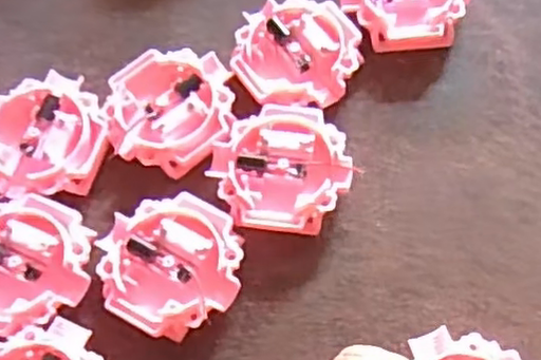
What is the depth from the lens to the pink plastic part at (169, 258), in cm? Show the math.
Edges: (180, 192), (180, 341)
Real span parallel to the image plane ≈ 5.7 cm
Apparent span = 341 - 192 = 149 px
Focal length ≈ 700 px
Distance from the camera = focal length × real span / apparent span = 700 × 5.7 / 149 = 26.8 cm
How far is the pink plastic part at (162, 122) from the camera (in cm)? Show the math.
Edges: (177, 50), (177, 179)
Real span parallel to the image plane ≈ 5.5 cm
Apparent span = 179 - 50 = 129 px
Distance from the camera = focal length × real span / apparent span = 700 × 5.5 / 129 = 29.8 cm
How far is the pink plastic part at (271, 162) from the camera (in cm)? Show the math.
Edges: (206, 171), (354, 171)
Real span parallel to the image plane ≈ 6.0 cm
Apparent span = 354 - 206 = 148 px
Distance from the camera = focal length × real span / apparent span = 700 × 6.0 / 148 = 28.4 cm
